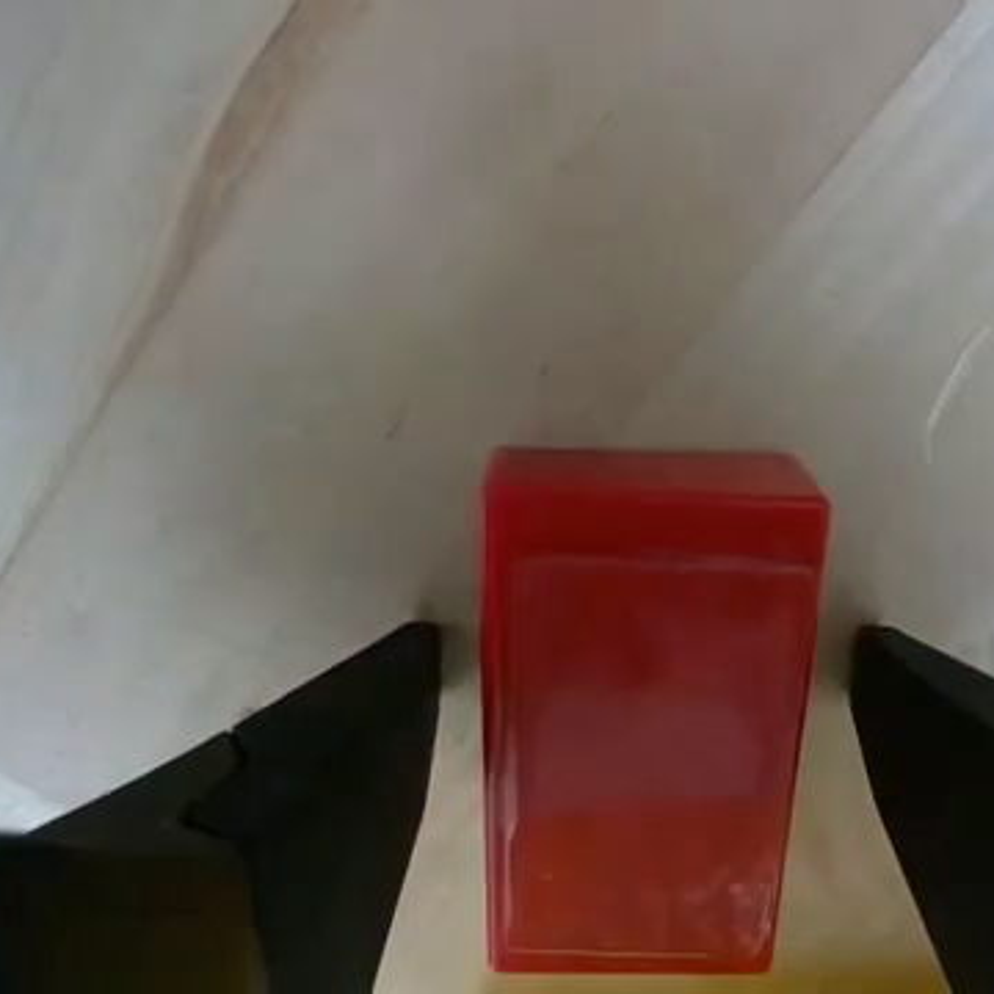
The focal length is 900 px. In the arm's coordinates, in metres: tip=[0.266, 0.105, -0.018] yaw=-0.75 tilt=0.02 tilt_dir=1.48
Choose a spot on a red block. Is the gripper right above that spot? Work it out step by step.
Red block: pixel (653, 548)
Spot straight below the gripper: (643, 661)
Gap right in the picture ≈ -0.001 m
Gap up in the picture ≈ 0.024 m
Picture right, in the arm's axes = (cos(yaw), sin(yaw)) = (cos(-0.75), sin(-0.75)) = (0.732, -0.682)
Picture up, in the arm's axes = (-sin(yaw), cos(yaw)) = (0.682, 0.732)
Move = gap right × picture right + gap up × picture up = -0.001 × (0.732, -0.682) + 0.024 × (0.682, 0.732) = (0.016, 0.018) m
Goal = tip + move = (0.266, 0.105) + (0.016, 0.018) = (0.282, 0.123) m
Distance to move = √(0.016² + 0.018²) = 0.024 m
Lined up (within 0.02 m)? 0.024 ≥ 0.02, so no
